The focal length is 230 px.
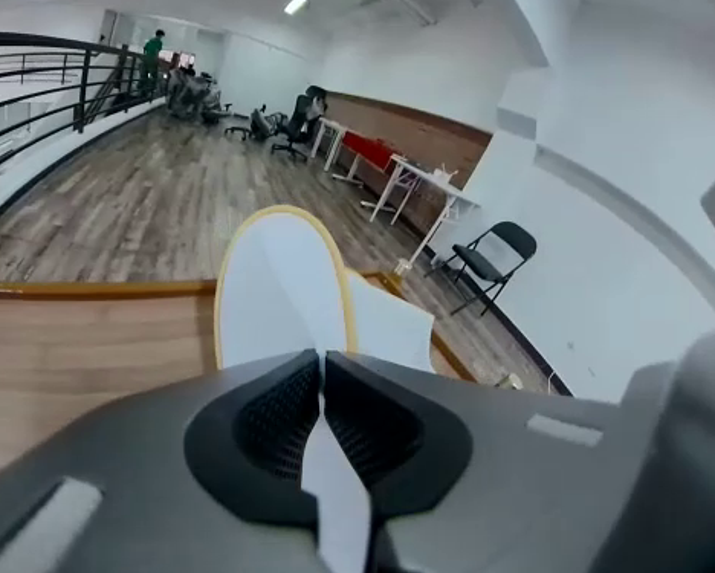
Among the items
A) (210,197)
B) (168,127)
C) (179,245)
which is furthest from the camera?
(168,127)

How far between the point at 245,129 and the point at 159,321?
4.33 meters

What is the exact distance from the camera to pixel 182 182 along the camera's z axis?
1.39 m

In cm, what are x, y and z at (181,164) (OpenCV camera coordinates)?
(-165.5, -111.2, 157.3)

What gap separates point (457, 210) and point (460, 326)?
112.3 cm

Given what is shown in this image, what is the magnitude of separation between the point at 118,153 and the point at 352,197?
8.856 ft

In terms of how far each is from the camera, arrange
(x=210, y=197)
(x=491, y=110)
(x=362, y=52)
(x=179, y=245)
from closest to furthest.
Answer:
(x=179, y=245) → (x=210, y=197) → (x=491, y=110) → (x=362, y=52)

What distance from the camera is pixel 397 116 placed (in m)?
2.78

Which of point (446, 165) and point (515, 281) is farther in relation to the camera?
point (446, 165)

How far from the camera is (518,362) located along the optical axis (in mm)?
1722

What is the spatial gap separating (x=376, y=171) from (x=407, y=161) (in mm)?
1334

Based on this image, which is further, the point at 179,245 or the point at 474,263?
the point at 474,263

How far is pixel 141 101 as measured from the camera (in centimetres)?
213.5

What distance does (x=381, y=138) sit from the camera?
308.6cm

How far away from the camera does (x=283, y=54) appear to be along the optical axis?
3.13 m

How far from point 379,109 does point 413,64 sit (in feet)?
2.85

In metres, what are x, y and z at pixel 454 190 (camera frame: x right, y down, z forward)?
(0.874, -0.809, 1.864)

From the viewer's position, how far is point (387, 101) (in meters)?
2.78

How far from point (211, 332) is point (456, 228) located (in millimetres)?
2404

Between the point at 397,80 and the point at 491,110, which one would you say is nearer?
the point at 491,110

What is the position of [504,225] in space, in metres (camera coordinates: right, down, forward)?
(1.283, -0.475, 1.815)

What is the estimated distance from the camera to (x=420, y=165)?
7.157 ft

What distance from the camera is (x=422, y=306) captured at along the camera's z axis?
1.69 meters
